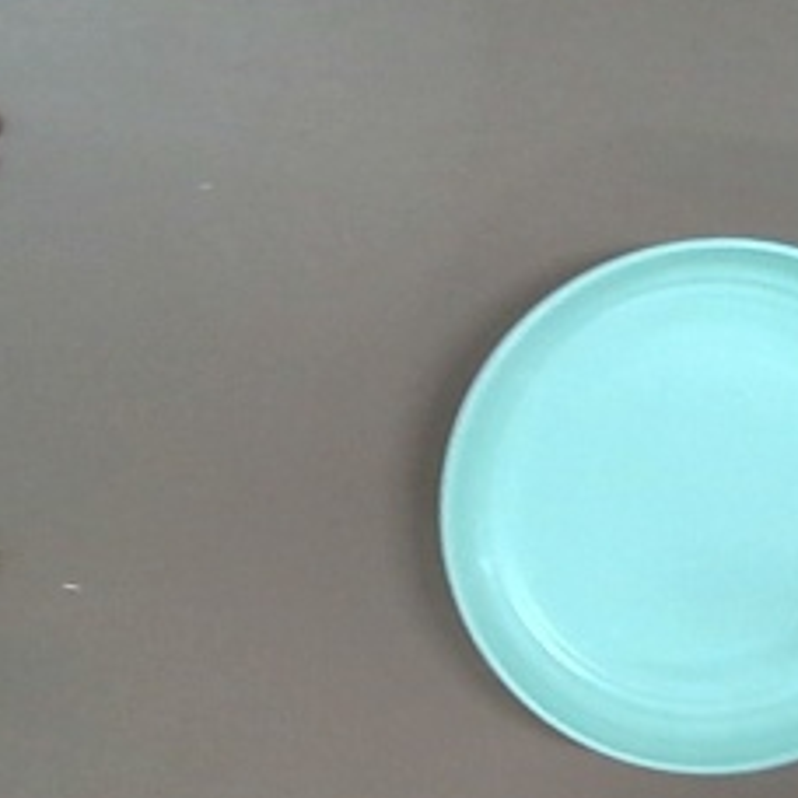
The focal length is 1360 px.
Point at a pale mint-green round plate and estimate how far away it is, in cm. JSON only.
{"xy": [715, 498], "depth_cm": 51.1}
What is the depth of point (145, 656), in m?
0.538
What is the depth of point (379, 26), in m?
0.478
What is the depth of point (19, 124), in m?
0.490
